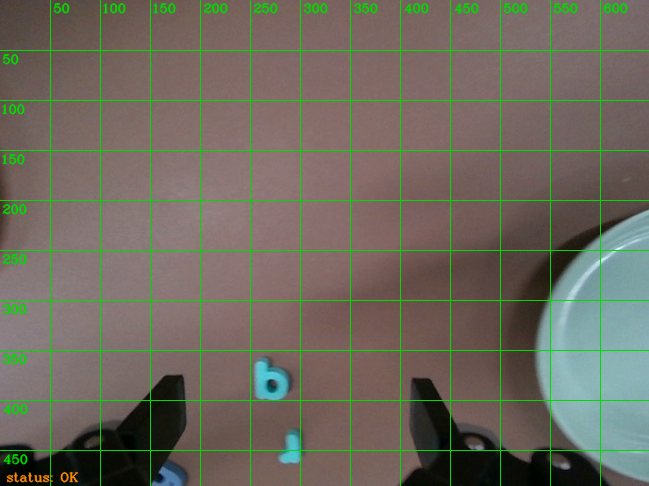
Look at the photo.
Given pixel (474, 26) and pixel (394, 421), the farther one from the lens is pixel (394, 421).
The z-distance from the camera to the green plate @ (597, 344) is 277 mm.
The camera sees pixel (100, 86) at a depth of 283 mm.
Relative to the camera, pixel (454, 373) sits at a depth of 294 mm.
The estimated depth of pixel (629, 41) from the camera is 249 mm.
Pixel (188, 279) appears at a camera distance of 301 mm.
